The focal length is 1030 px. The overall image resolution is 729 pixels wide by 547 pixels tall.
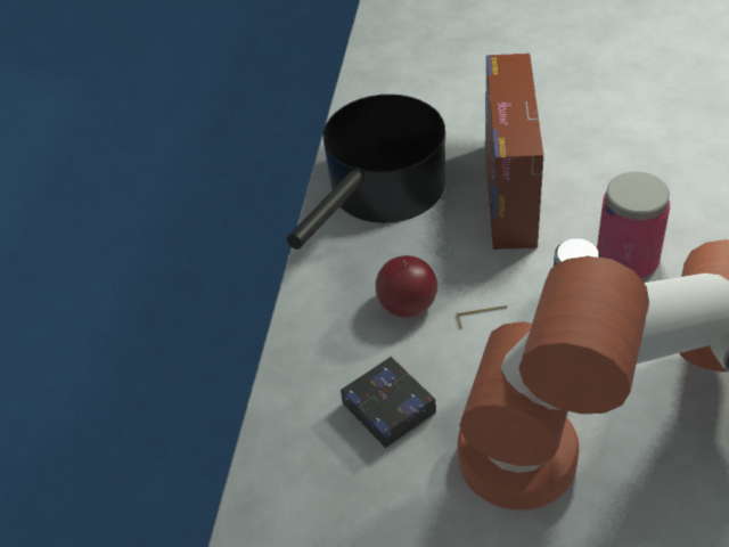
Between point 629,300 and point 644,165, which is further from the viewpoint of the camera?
point 644,165

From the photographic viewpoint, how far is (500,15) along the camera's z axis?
1.757 meters

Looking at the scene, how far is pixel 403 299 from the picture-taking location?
4.158 feet

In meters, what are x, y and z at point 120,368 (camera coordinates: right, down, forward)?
(-0.547, 0.213, 2.311)

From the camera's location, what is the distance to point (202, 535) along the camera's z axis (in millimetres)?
2012

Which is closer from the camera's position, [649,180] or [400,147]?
[649,180]

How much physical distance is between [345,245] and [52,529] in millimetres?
1025

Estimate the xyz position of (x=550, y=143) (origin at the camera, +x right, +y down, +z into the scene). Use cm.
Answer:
(27.5, -19.3, 152.3)

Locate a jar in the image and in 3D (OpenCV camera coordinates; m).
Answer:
[635, 221], at (0.328, -0.063, 1.252)

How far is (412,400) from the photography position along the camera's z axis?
119.2cm

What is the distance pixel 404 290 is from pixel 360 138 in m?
0.341

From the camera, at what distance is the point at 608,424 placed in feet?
3.884

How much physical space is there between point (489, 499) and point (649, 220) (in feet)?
1.304

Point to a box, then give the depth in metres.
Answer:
[513,152], 1.269 metres

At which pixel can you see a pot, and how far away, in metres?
[381,148], 1.538 metres

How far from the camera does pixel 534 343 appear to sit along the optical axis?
3.046ft

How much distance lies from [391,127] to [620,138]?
338mm

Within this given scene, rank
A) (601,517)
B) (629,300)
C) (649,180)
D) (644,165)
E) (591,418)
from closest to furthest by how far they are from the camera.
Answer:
1. (629,300)
2. (601,517)
3. (591,418)
4. (649,180)
5. (644,165)

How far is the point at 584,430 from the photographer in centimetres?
118.1

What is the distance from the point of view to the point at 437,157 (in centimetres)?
139.8
